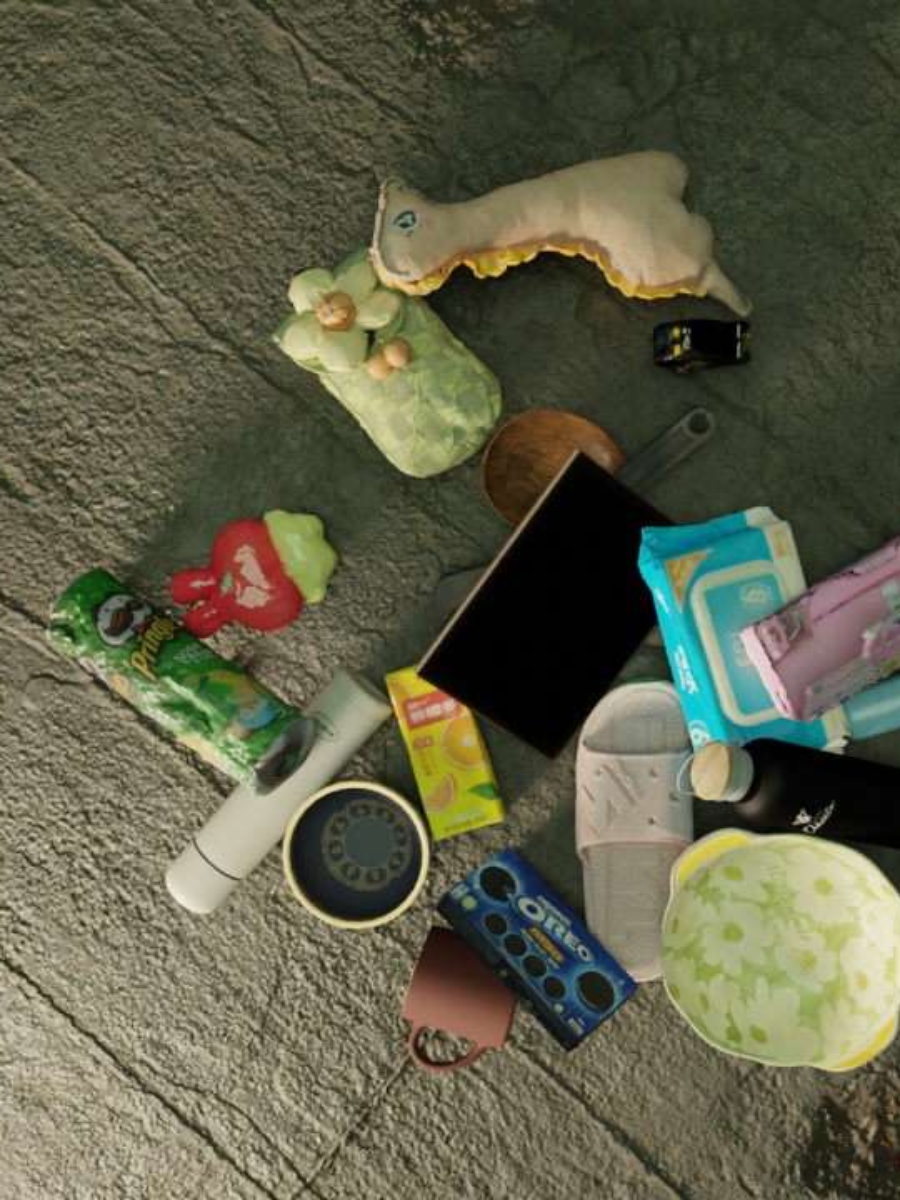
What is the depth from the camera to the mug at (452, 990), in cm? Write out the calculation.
Edges: (444, 927), (444, 1071)
Actual size across the view ≈ 11.2 cm
Size in the image = 1071 - 927 = 144 px
Focal length ≈ 1530 px
Distance = focal length × actual size / size in the image = 1530 × 11.2 / 144 = 119.0 cm
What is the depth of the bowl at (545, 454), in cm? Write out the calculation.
Edges: (484, 494), (604, 430)
Actual size across the view ≈ 10.6 cm
Size in the image = √((604 - 484)² + (494 - 430)²) = 136 px
Distance = focal length × actual size / size in the image = 1530 × 10.6 / 136 = 119.2 cm
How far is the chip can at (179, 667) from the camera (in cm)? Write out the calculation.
Edges: (63, 593), (295, 768)
Actual size across the view ≈ 22.2 cm
Size in the image = √((295 - 63)² + (768 - 593)²) = 291 px
Distance = focal length × actual size / size in the image = 1530 × 22.2 / 291 = 116.7 cm
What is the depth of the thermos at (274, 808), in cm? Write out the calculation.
Edges: (371, 684), (178, 903)
Actual size across the view ≈ 22.9 cm
Size in the image = √((371 - 178)² + (903 - 684)²) = 292 px
Distance = focal length × actual size / size in the image = 1530 × 22.9 / 292 = 120.0 cm
